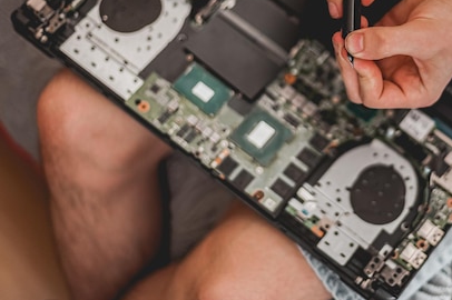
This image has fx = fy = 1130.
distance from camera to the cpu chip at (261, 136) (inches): 32.5
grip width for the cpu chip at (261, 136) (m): 0.036
